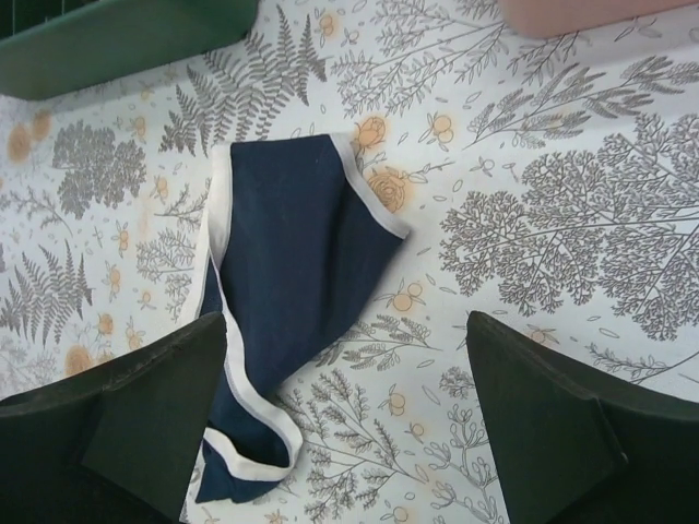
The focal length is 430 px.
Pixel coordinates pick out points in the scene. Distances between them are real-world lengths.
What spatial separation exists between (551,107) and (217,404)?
0.853 ft

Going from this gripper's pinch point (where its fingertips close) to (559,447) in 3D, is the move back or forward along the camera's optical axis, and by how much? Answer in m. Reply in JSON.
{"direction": "back", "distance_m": 0.065}

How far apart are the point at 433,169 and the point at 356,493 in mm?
207

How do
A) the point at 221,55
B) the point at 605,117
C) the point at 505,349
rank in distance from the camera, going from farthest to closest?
the point at 221,55, the point at 605,117, the point at 505,349

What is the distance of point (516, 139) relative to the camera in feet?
0.753

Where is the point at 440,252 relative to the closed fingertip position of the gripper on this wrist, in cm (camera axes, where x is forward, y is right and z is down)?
(9.8, 5.4, -2.7)

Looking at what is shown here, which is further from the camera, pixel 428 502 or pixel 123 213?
pixel 123 213

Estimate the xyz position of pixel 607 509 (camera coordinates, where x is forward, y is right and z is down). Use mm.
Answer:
(71, 43, 41)

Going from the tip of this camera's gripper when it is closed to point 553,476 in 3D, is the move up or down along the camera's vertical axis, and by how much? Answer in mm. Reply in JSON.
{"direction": "down", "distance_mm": 24}

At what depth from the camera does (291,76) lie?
0.952 feet

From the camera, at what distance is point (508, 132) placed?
23.1cm

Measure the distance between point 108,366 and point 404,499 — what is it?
219 mm

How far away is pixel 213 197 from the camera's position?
31.8 centimetres

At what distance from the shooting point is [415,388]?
254 mm

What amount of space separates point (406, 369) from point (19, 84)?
0.407 meters

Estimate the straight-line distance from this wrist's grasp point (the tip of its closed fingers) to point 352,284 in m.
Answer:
0.105

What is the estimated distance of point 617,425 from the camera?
0.215 ft

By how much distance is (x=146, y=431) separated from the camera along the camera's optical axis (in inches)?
3.60

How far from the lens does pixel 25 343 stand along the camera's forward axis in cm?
42.6

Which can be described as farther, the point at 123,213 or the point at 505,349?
the point at 123,213

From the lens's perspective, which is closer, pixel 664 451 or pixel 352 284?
pixel 664 451

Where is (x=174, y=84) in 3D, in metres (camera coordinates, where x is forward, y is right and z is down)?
(0.337, -0.139, -0.145)

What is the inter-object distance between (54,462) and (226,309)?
23.3 centimetres

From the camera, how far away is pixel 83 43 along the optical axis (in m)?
0.295

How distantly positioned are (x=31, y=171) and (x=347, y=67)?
1.151 ft

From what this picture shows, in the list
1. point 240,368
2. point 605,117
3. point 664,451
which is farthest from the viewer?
point 240,368

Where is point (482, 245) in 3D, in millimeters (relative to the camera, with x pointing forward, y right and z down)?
(238, 73, -12)
